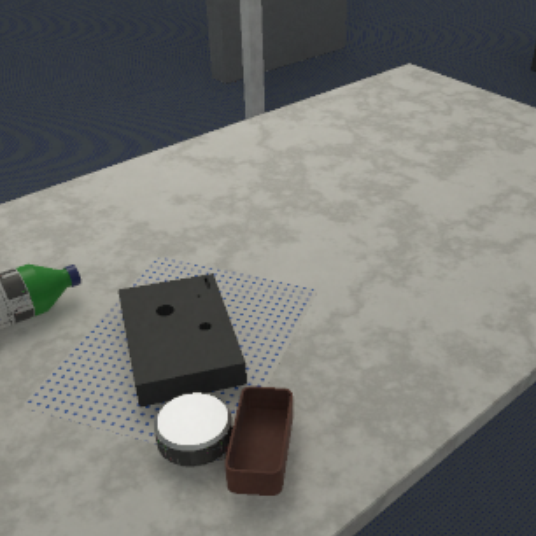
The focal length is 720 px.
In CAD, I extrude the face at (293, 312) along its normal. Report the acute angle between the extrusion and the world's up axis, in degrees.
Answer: 0 degrees
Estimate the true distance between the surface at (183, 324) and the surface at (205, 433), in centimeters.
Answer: 18.9 centimetres
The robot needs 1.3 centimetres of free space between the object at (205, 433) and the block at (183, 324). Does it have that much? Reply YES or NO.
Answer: YES
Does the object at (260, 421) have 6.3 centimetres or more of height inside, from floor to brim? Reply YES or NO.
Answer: NO
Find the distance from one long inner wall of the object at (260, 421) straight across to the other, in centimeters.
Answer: 5.4 centimetres
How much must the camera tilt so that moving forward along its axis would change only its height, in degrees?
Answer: 55 degrees
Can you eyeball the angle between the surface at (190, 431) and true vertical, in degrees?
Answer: 90 degrees
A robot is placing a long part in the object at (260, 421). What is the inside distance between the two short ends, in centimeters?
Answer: 11.8 centimetres
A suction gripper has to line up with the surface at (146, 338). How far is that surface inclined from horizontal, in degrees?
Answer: 0 degrees
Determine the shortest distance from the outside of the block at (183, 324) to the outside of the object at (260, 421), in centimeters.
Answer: 4.1 centimetres
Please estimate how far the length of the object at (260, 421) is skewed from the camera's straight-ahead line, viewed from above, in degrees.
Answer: 9 degrees
